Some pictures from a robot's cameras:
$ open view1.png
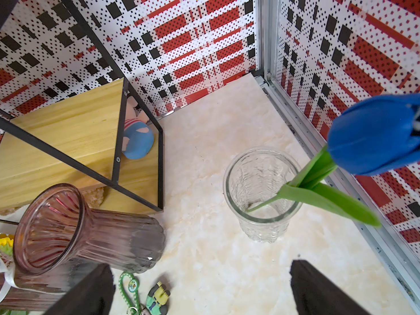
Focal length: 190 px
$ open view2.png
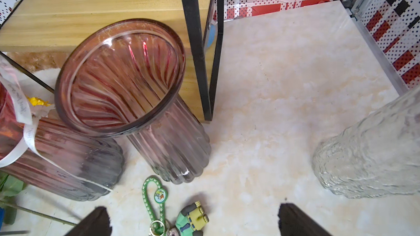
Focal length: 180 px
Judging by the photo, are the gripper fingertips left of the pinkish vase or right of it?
Right
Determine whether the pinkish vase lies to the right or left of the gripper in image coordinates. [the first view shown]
Left
